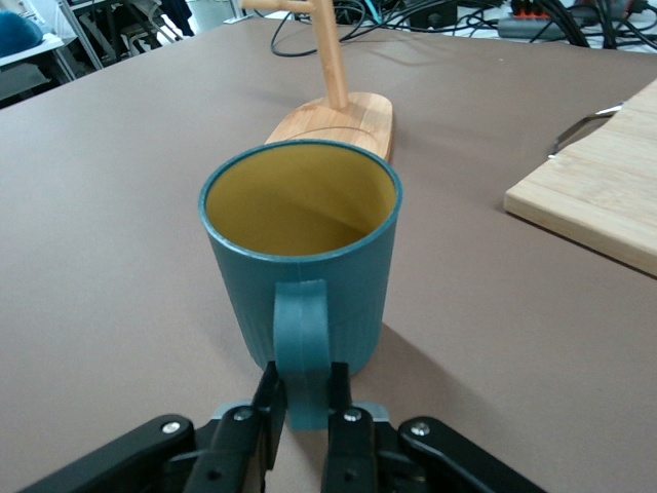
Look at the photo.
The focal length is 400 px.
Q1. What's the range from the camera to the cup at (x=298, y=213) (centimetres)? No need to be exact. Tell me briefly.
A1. Measured from the camera, the cup at (x=298, y=213) is 21 cm away.

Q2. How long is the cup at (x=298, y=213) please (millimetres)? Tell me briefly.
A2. The estimate for the length of the cup at (x=298, y=213) is 115 mm.

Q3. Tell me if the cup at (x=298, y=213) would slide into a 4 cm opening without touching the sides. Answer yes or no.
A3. no

